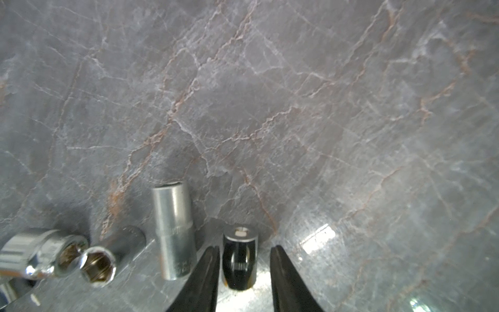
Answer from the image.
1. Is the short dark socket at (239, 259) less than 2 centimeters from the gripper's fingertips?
Yep
